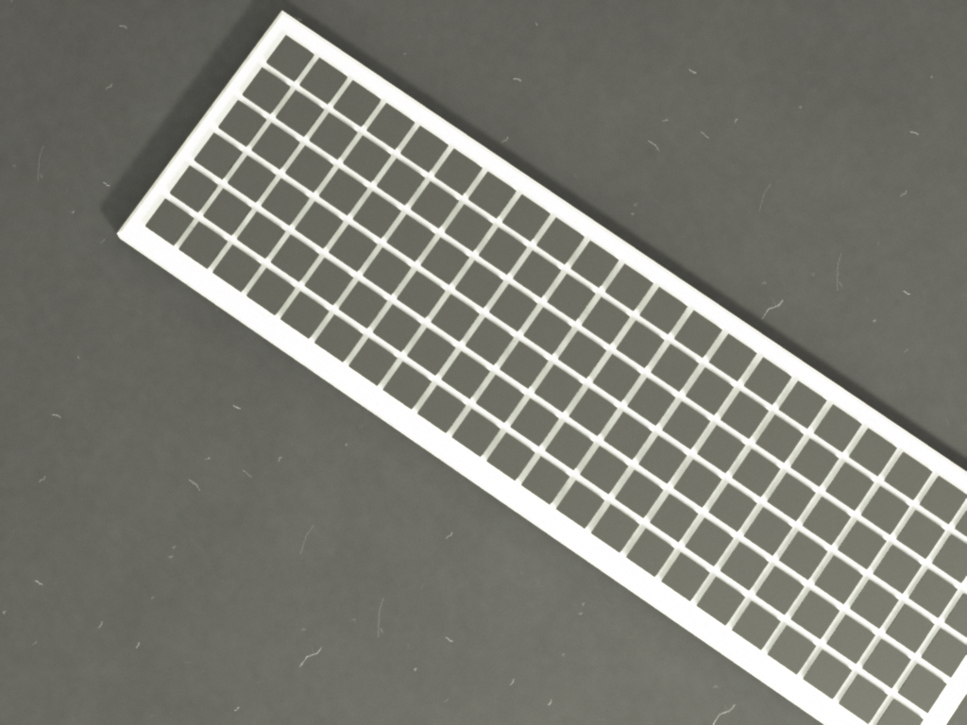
* **est. distance the surface at (641, 38) to the keyboard at (573, 381):** 17.1 centimeters
* **3D dist the surface at (196, 221) to the surface at (450, 531):** 18.4 centimeters
* **distance the surface at (631, 269) to the surface at (591, 21):** 12.6 centimeters
